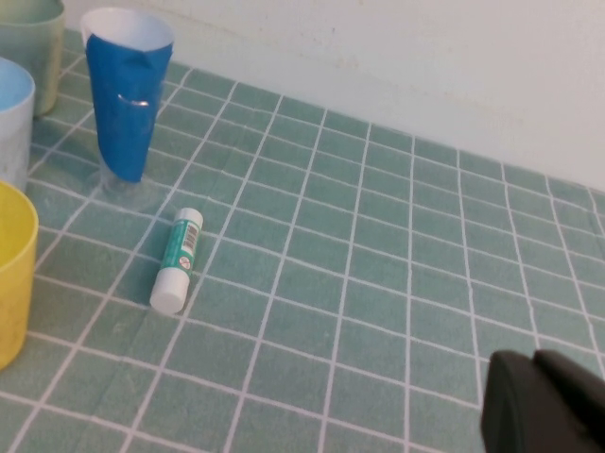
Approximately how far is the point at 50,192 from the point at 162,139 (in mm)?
118

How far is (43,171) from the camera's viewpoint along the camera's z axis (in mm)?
430

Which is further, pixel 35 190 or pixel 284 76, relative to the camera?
pixel 284 76

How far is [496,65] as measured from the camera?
56.6cm

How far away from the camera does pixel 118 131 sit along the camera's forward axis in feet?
1.257

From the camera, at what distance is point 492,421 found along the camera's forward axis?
109 mm

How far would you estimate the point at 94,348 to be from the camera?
326 mm

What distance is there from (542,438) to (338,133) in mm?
525

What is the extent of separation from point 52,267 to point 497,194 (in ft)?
1.366

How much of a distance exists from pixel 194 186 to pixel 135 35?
130 mm

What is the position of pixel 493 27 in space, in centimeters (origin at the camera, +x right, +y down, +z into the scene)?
(18.7, -19.5, 54.4)

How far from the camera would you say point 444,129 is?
617 millimetres

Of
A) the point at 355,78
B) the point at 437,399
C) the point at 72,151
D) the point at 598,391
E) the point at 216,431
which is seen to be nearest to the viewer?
the point at 598,391

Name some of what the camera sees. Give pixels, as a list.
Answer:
- yellow cup [11, 274]

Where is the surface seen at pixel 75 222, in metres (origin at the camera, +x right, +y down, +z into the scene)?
(-0.153, -0.008, 0.398)

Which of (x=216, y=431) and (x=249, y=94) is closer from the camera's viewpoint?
(x=216, y=431)

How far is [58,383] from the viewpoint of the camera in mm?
305

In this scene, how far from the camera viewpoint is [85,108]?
19.91 inches
